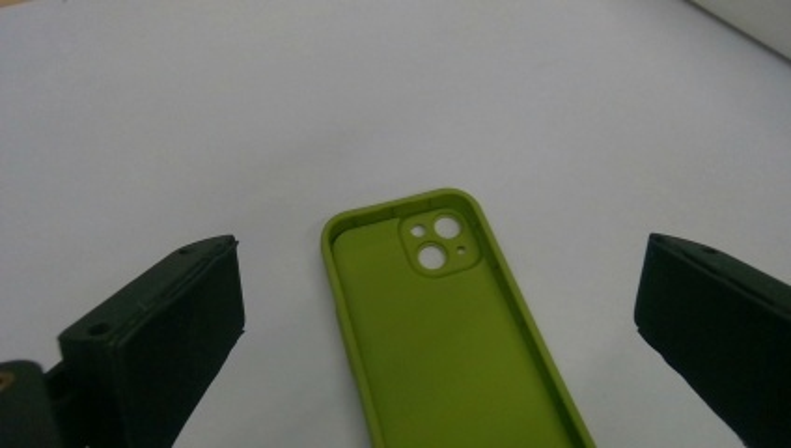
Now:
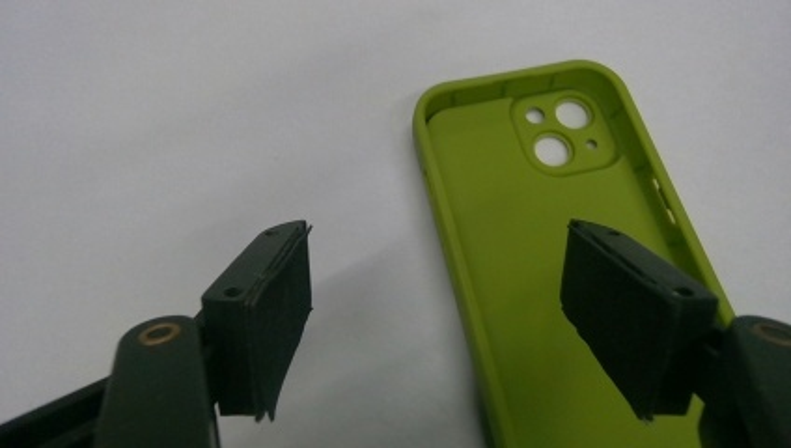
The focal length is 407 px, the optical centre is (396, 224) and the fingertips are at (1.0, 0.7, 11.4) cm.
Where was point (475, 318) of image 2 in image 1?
[366, 396]
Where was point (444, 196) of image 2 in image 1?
[343, 302]
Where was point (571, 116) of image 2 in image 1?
[446, 228]
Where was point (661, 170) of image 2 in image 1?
[507, 272]
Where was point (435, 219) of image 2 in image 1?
[337, 316]
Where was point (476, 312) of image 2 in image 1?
[367, 392]
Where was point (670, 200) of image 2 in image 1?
[514, 293]
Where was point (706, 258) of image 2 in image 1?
[540, 336]
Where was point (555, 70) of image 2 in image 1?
[429, 196]
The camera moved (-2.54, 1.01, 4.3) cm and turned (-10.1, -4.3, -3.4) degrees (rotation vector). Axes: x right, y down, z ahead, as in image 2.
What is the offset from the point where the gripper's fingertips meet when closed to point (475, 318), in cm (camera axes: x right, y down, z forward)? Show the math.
Same point in image 1: (366, 396)
Lens distortion: small
With the camera's turn undone = (366, 396) rotated by (10.1, 4.3, 3.4) degrees = (390, 315)
Shift in x = 390 − 475 = -85 px
Pixels from centre = 390 − 396 = -6 px
Depth = (focal length × move right − pixels from centre × move ahead) ÷ shift = (407 × (-2.54) − (-6) × 4.3) ÷ (-85) = (-1033.78 − (-25.8)) ÷ (-85) = -1007.98 ÷ (-85) = 11.9 cm
Right of the camera = (x − centre x) × depth ÷ focal length = (475 − 396) × 11.9 ÷ 407 = 2.3 cm
Down from the camera = (y − centre y) × depth ÷ focal length = (318 − 224) × 11.9 ÷ 407 = 2.7 cm
Offset = (right, down, depth) − fingertips = (2.3, 2.7, 11.9) − (1.0, 0.7, 11.4) = (1.3, 2.0, 0.5) cm
Would closing now pinch that exact spot? no
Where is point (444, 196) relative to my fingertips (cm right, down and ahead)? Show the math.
Same point in image 1: (343, 302)
Lens distortion: small
With the camera's turn undone = (343, 302) rotated by (10.1, 4.3, 3.4) degrees = (372, 227)
Shift in x = 372 − 444 = -72 px
Pixels from centre = 372 − 396 = -24 px
Depth = (focal length × move right − pixels from centre × move ahead) ÷ shift = (407 × (-2.54) − (-24) × 4.3) ÷ (-72) = (-1033.78 − (-103.2)) ÷ (-72) = -930.58 ÷ (-72) = 12.9 cm
Right of the camera = (x − centre x) × depth ÷ focal length = (444 − 396) × 12.9 ÷ 407 = 1.5 cm
Down from the camera = (y − centre y) × depth ÷ focal length = (196 − 224) × 12.9 ÷ 407 = -0.9 cm
Offset = (right, down, depth) − fingertips = (1.5, -0.9, 12.9) − (1.0, 0.7, 11.4) = (0.5, -1.6, 1.5) cm
Would closing now pinch that exact spot? no
